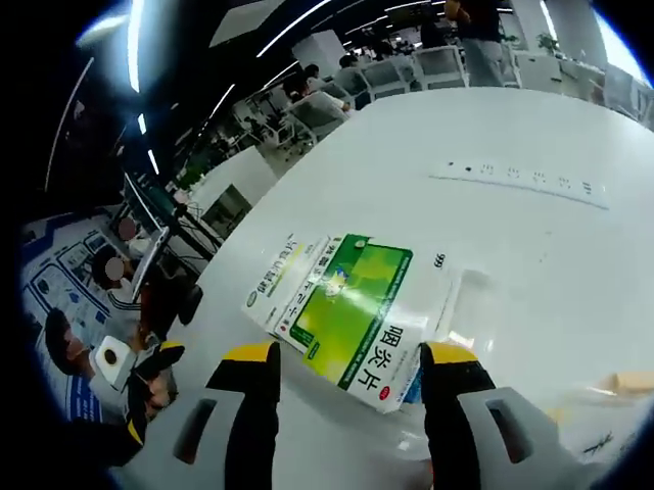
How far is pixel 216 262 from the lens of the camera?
0.47 meters

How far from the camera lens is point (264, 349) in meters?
0.09

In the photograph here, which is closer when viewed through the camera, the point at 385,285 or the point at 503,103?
the point at 385,285

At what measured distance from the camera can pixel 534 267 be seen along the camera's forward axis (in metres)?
0.16

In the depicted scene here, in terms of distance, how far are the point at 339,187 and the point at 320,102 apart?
1.26 meters

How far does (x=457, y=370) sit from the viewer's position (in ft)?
0.25

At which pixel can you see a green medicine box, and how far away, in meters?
(353, 311), 0.156 meters

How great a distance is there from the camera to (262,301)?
8.20 inches

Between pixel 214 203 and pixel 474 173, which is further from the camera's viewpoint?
pixel 214 203

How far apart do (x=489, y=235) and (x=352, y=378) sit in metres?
0.20

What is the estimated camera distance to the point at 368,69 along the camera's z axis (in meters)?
1.85

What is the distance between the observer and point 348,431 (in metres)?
0.14

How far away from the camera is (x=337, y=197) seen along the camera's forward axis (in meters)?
0.38

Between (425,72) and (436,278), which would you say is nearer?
(436,278)

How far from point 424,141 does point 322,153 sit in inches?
12.22

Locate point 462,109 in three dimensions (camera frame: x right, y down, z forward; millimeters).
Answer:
(296, -365, 423)

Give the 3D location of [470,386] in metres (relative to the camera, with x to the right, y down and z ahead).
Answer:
(0.048, 0.054, 0.063)

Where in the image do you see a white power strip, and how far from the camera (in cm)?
(521, 179), 22.1 cm

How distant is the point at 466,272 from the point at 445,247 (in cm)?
4.0
